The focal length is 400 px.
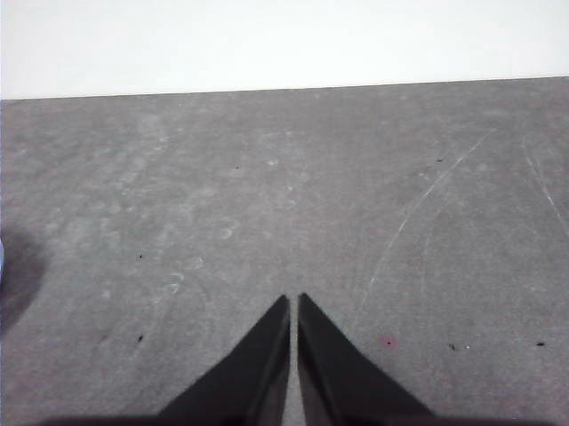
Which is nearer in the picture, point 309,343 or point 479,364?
point 309,343

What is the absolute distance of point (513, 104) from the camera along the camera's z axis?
570mm

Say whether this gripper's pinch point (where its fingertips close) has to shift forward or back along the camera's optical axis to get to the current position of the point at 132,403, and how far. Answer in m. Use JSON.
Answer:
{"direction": "forward", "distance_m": 0.097}

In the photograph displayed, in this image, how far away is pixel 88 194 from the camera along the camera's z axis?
0.414 m

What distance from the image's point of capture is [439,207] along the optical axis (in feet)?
1.193

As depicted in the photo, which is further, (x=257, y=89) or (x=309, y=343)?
(x=257, y=89)

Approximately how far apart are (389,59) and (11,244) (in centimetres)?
56.6

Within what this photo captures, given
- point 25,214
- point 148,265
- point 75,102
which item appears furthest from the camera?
point 75,102

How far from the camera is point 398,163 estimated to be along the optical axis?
0.438m

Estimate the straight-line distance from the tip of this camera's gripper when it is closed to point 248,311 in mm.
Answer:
156

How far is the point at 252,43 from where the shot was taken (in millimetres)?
635

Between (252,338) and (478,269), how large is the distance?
0.249m

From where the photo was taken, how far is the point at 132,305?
0.281 metres

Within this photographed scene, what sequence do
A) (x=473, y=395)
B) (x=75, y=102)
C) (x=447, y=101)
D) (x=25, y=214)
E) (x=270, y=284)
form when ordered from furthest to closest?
(x=75, y=102) → (x=447, y=101) → (x=25, y=214) → (x=270, y=284) → (x=473, y=395)

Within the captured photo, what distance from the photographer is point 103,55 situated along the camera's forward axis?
65.0cm

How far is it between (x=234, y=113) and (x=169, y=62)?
0.522 ft

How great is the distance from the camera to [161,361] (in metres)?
0.242

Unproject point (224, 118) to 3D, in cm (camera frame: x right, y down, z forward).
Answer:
(-9.7, -13.6, 58.1)

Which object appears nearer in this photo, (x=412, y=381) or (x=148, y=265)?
(x=412, y=381)

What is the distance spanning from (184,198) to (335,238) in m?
0.162

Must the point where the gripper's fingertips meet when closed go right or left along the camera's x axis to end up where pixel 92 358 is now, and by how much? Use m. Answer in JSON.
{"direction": "left", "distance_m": 0.123}

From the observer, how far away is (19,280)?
308 millimetres

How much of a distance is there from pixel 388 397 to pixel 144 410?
19.0cm

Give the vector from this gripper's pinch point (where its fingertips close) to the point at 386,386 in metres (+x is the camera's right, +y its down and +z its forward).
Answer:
(0.016, 0.003, -0.049)

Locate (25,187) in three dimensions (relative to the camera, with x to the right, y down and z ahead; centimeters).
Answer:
(-28.6, -2.6, 43.3)

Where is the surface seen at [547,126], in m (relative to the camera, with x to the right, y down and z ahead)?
(0.318, -0.106, 0.500)

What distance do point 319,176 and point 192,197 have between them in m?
0.133
